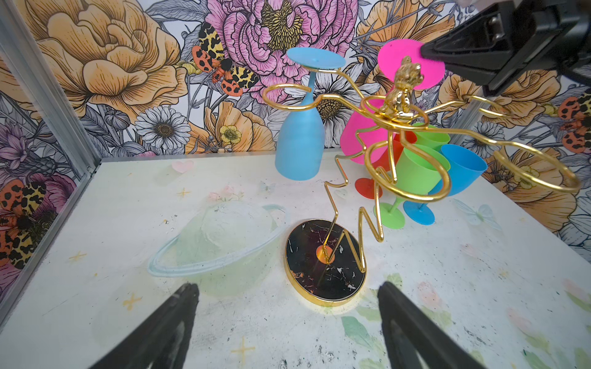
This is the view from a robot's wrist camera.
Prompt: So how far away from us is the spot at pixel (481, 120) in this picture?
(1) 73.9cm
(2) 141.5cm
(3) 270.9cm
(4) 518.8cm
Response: 1

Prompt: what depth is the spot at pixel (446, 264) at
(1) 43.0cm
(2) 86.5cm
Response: 1

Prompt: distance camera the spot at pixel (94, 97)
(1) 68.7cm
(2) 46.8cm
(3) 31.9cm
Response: 2

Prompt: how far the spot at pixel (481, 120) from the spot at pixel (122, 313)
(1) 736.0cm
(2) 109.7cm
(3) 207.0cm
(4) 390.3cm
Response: 2

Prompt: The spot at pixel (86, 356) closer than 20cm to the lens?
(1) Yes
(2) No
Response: 2

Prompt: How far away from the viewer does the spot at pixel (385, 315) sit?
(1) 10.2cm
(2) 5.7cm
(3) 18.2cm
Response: 1

